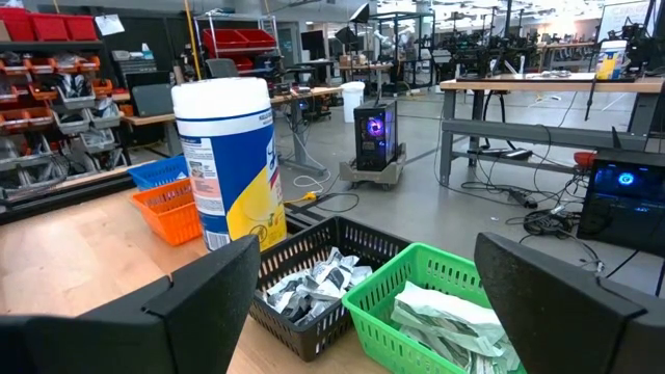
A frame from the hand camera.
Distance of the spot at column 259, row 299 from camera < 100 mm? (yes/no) no
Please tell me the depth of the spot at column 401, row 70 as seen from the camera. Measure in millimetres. 5098 mm
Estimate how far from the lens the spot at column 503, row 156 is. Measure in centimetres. 260.6 cm
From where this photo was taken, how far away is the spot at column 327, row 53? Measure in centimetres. 498.8 cm
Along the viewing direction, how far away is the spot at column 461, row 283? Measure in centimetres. 29.8 cm
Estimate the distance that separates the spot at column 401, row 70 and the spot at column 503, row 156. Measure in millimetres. 2950 mm
